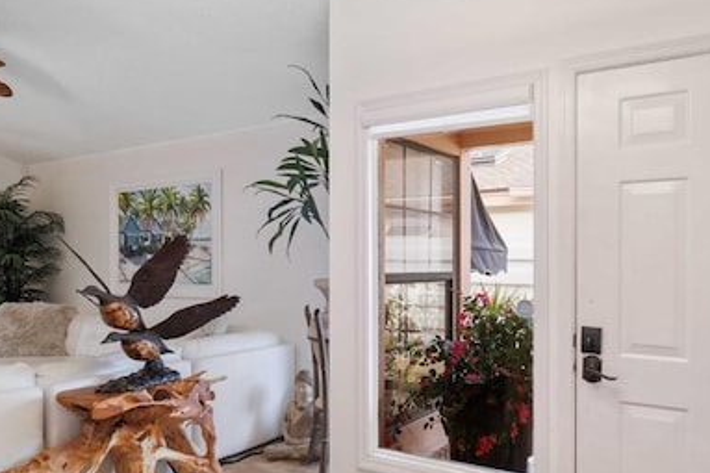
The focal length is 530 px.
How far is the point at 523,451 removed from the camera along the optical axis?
236cm

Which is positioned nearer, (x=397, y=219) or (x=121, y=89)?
(x=397, y=219)

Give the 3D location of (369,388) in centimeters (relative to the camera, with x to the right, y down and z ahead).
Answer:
(8, 73, 250)

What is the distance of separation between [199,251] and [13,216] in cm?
260

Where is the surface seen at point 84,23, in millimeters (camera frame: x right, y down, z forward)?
(-1629, -1297, 3708)

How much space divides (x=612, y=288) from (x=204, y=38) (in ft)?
9.71

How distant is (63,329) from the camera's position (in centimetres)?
513

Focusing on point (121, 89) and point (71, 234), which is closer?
point (121, 89)

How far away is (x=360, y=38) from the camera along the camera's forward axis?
2615 millimetres

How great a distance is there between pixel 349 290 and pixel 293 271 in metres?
1.94

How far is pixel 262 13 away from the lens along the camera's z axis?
3240mm

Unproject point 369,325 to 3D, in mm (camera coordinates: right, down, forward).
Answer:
(83, 430, 2525)

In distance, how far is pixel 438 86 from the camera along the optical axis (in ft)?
7.60

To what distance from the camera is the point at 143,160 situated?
18.6 ft

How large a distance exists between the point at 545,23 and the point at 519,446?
185cm

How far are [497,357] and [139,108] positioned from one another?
3720 mm

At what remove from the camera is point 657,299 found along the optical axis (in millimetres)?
1733

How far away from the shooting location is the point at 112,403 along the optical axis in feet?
8.70

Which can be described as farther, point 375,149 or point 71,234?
point 71,234

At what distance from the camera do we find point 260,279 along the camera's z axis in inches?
183

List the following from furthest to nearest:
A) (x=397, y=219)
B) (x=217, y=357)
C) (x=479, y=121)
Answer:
(x=217, y=357), (x=397, y=219), (x=479, y=121)

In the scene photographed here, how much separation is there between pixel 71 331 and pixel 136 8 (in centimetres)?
285

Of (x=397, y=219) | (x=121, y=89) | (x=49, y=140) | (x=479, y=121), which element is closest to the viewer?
(x=479, y=121)
